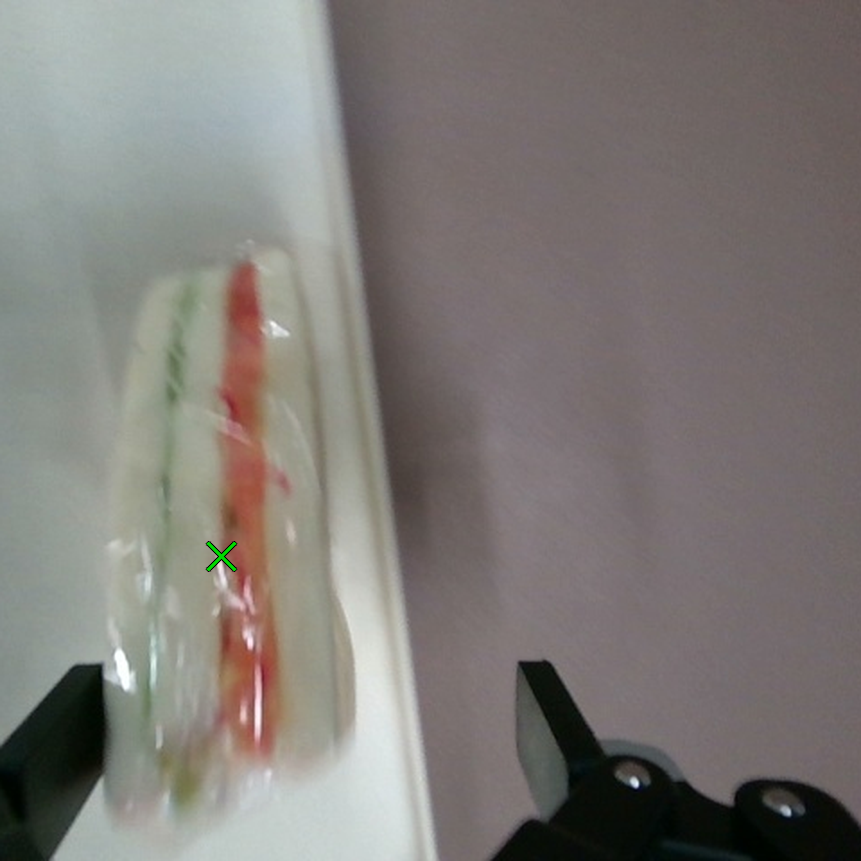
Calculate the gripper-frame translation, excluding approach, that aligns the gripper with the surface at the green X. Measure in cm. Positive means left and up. 1.9, 3.0
